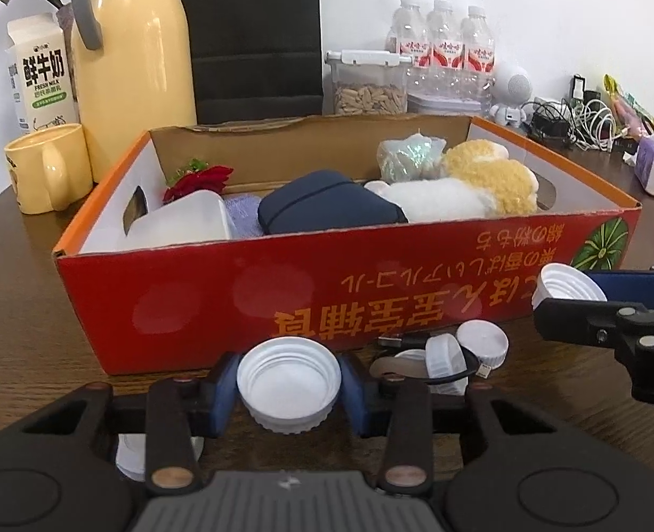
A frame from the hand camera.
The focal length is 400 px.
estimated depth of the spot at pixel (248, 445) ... 150 mm
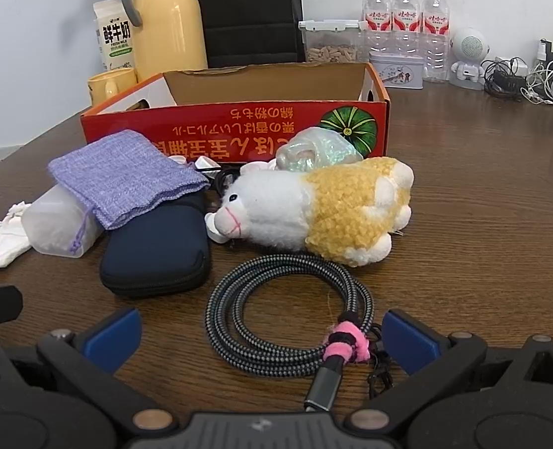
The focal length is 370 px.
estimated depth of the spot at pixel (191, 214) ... 261 mm
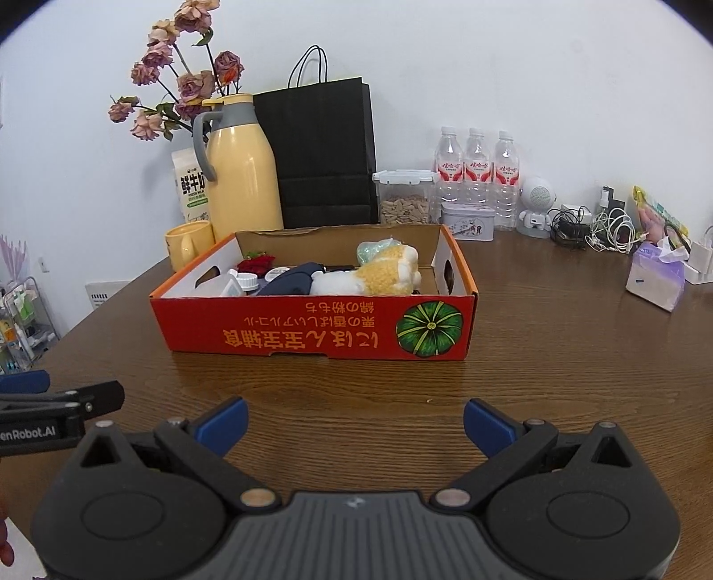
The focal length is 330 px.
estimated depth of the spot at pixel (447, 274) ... 394 mm
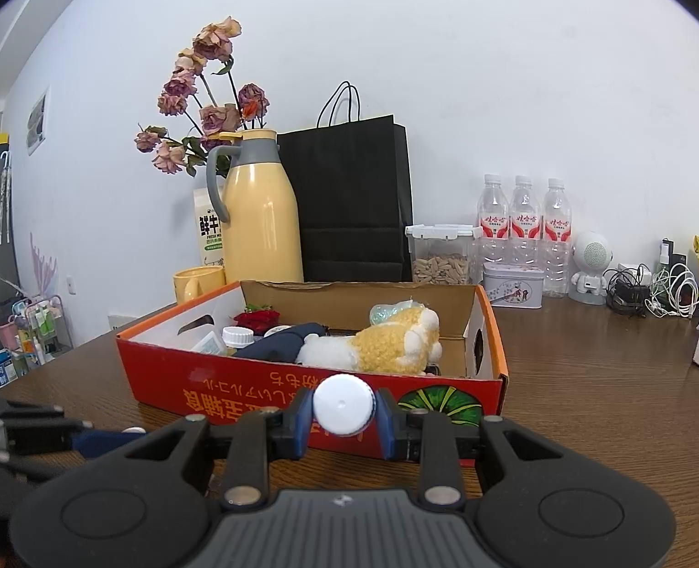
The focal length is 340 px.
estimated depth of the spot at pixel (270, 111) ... 739 mm
